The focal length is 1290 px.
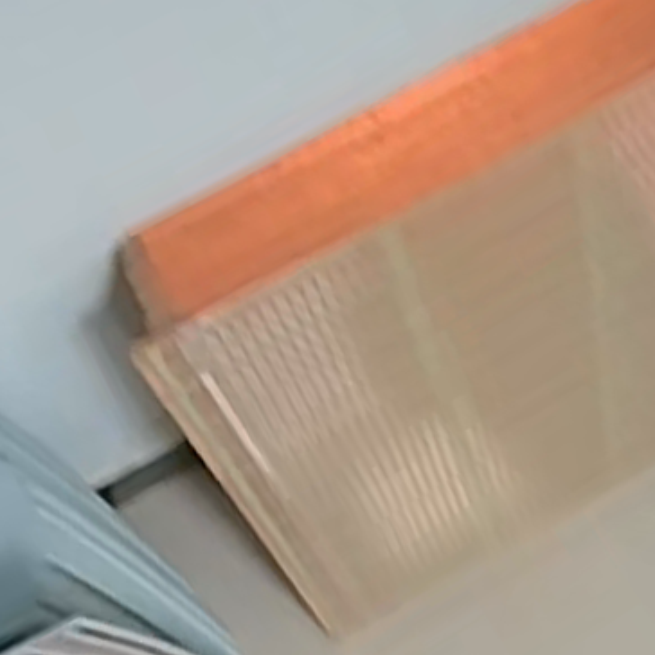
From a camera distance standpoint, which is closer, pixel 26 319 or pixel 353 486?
pixel 26 319

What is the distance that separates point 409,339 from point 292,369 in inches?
2.52

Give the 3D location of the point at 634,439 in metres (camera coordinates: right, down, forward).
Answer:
(0.238, 0.087, 0.981)

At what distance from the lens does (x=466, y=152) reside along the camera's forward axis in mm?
617

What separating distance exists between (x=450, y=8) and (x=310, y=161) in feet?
0.457

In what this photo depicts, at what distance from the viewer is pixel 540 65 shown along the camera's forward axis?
0.608 metres

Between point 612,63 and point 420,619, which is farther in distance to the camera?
point 420,619

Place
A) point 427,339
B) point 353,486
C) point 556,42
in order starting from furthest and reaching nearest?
1. point 353,486
2. point 427,339
3. point 556,42

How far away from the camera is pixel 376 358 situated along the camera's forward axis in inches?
26.67

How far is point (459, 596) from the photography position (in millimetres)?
954

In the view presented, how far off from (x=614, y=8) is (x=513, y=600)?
494 mm

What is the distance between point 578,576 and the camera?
0.944 meters

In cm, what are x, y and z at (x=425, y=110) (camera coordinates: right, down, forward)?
(4.7, -10.2, 61.0)

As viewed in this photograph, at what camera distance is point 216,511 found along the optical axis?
977mm

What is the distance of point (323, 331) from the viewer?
2.111 ft

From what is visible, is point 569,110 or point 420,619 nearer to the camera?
point 569,110

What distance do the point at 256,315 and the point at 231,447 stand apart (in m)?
0.105

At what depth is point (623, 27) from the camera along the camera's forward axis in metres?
0.607

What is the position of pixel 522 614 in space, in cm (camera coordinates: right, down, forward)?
(14.6, 21.5, 94.7)

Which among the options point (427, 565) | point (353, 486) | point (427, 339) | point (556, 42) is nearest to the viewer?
point (556, 42)

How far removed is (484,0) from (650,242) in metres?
0.163

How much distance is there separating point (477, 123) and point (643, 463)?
46.0 centimetres

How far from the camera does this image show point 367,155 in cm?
61.2
